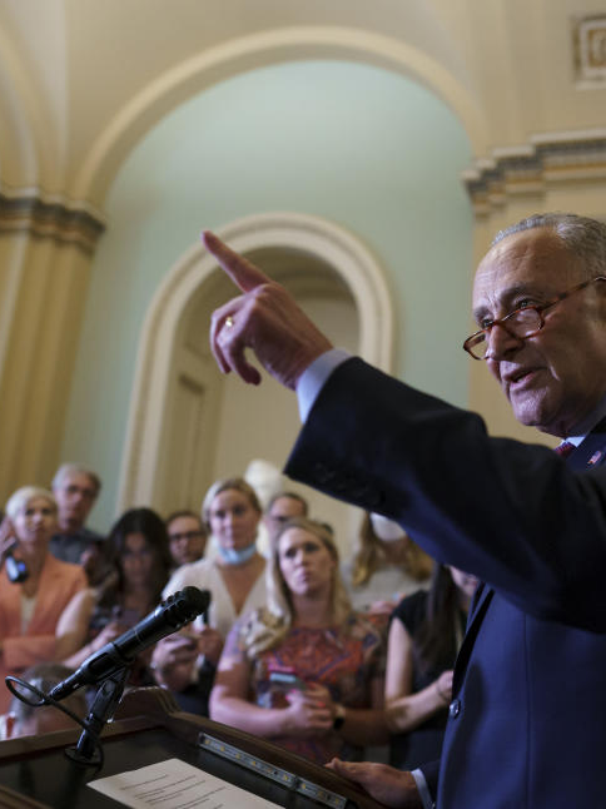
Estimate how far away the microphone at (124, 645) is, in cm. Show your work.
Edges: (50, 703), (207, 590)
Physical size across the line of sight ≈ 27.0 cm
Size in the image = sqrt((207 - 50)^2 + (703 - 590)^2) = 193 px
Focal length ≈ 860 px
Distance = focal length * physical size / size in the image = 860 * 27.0 / 193 = 120.3 cm
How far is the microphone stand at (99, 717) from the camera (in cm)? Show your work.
Edges: (124, 669), (80, 764)
Physical size across the line of sight ≈ 14.3 cm
Size in the image = sqrt((124 - 80)^2 + (764 - 669)^2) = 105 px
Distance = focal length * physical size / size in the image = 860 * 14.3 / 105 = 117.1 cm
